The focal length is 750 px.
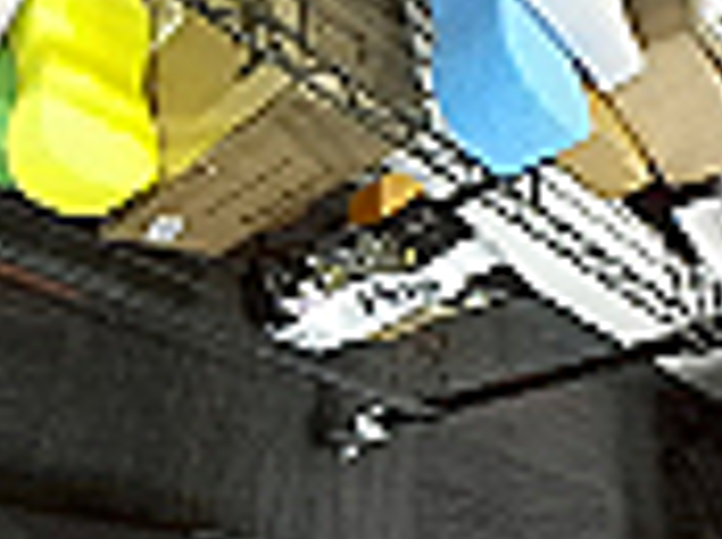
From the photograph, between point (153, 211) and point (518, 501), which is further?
point (518, 501)

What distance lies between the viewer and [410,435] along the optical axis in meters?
1.28

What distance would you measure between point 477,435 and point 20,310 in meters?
0.87

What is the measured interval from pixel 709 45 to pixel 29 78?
0.55m

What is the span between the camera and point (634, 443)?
6.122 feet

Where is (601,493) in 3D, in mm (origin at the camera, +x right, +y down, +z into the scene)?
(540, 504, 1673)

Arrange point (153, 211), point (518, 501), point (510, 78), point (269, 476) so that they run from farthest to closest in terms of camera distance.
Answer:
point (518, 501) > point (269, 476) > point (153, 211) > point (510, 78)

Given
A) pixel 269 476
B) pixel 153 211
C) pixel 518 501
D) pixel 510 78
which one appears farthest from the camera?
pixel 518 501

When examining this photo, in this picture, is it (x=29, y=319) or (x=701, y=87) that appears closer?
(x=701, y=87)

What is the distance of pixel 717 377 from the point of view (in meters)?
1.87

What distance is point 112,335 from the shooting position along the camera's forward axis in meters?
0.95

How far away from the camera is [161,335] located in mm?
1000

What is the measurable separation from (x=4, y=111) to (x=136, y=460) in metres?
0.47

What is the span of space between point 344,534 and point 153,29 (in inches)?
30.06

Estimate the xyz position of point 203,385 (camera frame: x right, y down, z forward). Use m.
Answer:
(-0.218, 0.161, 1.023)

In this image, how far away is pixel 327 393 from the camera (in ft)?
3.88

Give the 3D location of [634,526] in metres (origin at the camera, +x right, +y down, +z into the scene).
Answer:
(0.638, 0.600, 1.734)

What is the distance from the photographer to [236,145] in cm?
61.1

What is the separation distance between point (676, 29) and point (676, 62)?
2.6 cm

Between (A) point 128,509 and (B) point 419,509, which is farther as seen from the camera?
(B) point 419,509

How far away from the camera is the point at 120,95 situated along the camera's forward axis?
63.9cm

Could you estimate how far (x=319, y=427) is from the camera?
1.15m

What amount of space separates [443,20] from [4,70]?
1.236 ft
